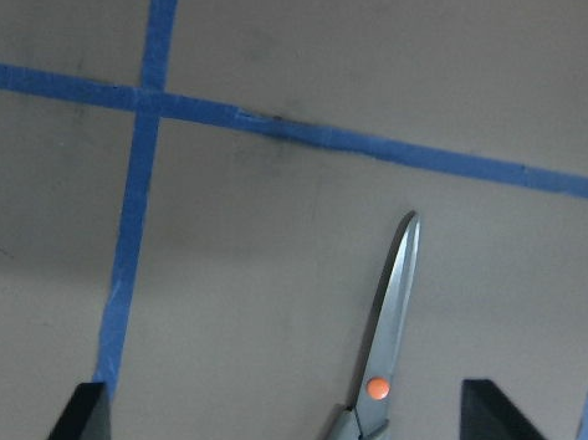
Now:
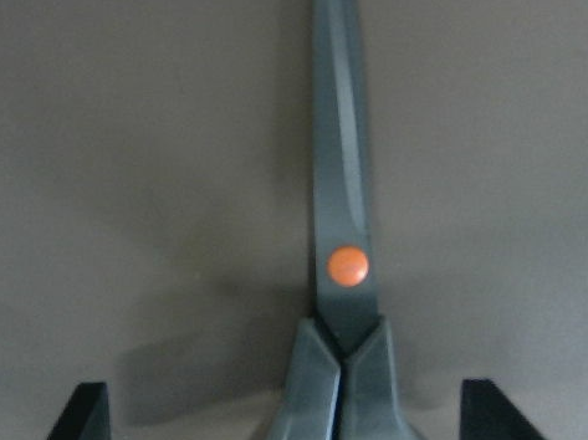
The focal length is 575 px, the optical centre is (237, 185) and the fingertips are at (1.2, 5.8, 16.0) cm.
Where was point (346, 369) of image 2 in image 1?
out of view
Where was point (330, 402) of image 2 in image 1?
out of view
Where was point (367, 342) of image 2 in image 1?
[377, 434]
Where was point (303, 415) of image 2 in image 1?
out of view
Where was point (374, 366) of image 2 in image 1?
out of view
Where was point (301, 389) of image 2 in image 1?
out of view
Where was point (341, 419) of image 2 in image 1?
out of view
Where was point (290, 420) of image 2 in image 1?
out of view
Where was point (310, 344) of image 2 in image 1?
[346, 426]
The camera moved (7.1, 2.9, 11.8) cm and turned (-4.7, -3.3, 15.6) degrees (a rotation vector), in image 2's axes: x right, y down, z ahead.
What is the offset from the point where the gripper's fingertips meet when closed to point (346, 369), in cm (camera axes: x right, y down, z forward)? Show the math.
Same point in image 1: out of view, so can't triangulate
Depth ~ 14.6 cm
Right of the camera = (x - centre x) * depth / focal length = (346 - 237) * 14.6 / 575 = 2.8 cm
Down from the camera = (y - centre y) * depth / focal length = (369 - 185) * 14.6 / 575 = 4.7 cm
From the fingertips = (right, down, depth) - fingertips = (2.8, 4.7, 14.6) - (1.2, 5.8, 16.0) = (1.6, -1.1, -1.4) cm
Between the fingers? maybe
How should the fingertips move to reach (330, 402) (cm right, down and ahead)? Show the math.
Same point in image 1: out of view, so can't triangulate
Depth ~ 14.5 cm
Right of the camera = (x - centre x) * depth / focal length = (330 - 237) * 14.5 / 575 = 2.3 cm
Down from the camera = (y - centre y) * depth / focal length = (402 - 185) * 14.5 / 575 = 5.5 cm
From the fingertips = (right, down, depth) - fingertips = (2.3, 5.5, 14.5) - (1.2, 5.8, 16.0) = (1.1, -0.3, -1.5) cm
Between the fingers? yes
